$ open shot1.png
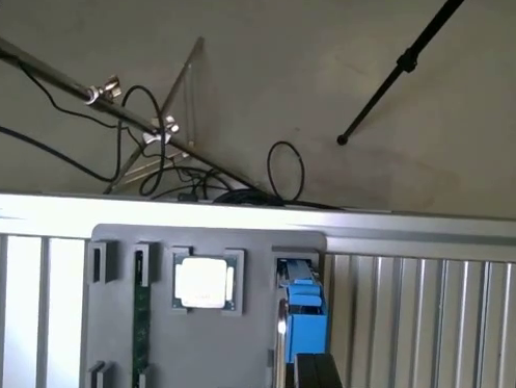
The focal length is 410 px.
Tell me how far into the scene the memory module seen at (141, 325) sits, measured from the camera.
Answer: That's 35.2 centimeters.
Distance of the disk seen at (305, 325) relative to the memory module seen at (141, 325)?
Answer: About 19.7 centimeters.
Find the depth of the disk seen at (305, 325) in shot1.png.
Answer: Looks like 20.7 centimeters.
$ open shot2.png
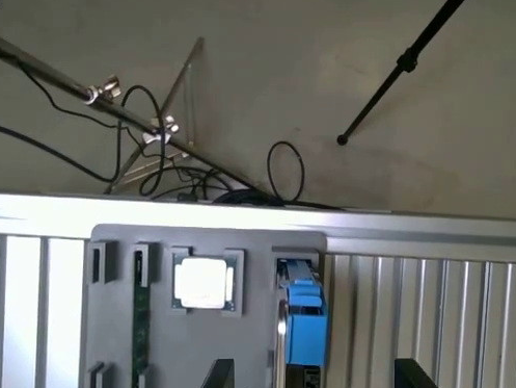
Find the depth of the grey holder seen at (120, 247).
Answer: The camera is 36.7 centimeters from the grey holder seen at (120, 247).
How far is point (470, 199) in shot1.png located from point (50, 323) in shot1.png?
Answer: About 115.9 centimeters, straight-line.
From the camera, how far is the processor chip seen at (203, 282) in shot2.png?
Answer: Maybe 34.8 centimeters.
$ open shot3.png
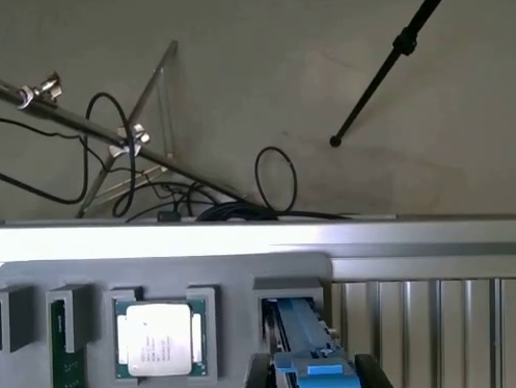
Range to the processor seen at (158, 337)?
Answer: About 23.9 centimeters from the camera.
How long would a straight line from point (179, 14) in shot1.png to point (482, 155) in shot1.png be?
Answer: About 99.3 centimeters apart.
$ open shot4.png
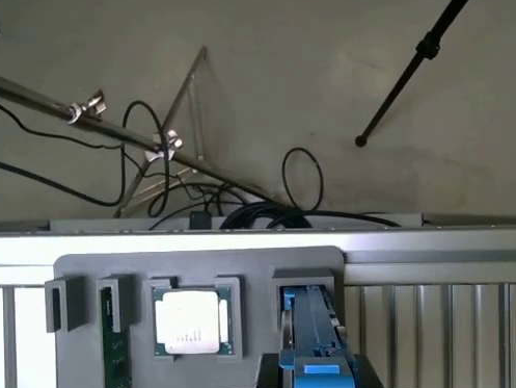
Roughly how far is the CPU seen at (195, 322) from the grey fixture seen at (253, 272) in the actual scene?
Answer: About 5.1 centimeters.
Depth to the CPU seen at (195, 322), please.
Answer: That's 27.3 centimeters.
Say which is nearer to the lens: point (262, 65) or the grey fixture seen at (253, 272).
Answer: I'd say the grey fixture seen at (253, 272).
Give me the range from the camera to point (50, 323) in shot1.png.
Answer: Roughly 37.7 centimeters.
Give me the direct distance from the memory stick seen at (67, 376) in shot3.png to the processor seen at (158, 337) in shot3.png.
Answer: 5.7 centimeters or so.
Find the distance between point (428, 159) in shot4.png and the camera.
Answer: Looks like 109.5 centimeters.
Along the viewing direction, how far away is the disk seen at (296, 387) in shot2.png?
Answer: Close to 21.0 centimeters.
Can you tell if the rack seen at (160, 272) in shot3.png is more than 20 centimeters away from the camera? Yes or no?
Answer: Yes
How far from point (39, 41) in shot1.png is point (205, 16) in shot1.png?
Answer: About 49.4 centimeters.
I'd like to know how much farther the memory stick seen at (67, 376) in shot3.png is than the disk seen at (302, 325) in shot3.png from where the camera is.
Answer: 7.9 centimeters behind.
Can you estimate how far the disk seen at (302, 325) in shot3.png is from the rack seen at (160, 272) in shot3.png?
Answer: About 12.3 centimeters apart.
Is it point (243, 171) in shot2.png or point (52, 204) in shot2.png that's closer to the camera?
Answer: Point (52, 204) in shot2.png, by the look of it.
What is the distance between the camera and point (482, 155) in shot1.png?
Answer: Approximately 118.5 centimeters.
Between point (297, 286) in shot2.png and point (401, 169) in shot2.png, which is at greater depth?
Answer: The more distant is point (401, 169) in shot2.png.
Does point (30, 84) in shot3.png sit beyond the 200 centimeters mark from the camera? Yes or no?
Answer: No
